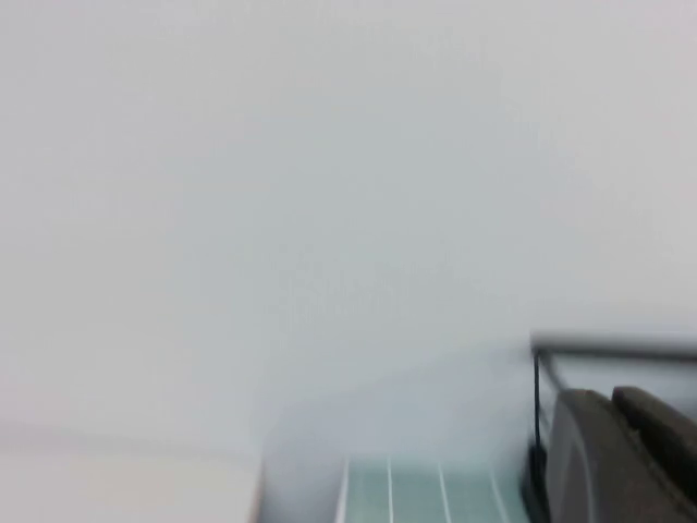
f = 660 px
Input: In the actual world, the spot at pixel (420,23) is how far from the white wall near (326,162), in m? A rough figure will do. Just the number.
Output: 0.13
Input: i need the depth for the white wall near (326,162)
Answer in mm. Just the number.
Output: 526
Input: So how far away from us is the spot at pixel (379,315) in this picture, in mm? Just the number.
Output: 561
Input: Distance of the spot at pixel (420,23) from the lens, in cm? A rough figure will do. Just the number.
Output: 49
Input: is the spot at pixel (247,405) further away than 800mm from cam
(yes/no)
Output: no
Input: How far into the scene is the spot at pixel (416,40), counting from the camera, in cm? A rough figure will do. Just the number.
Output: 50
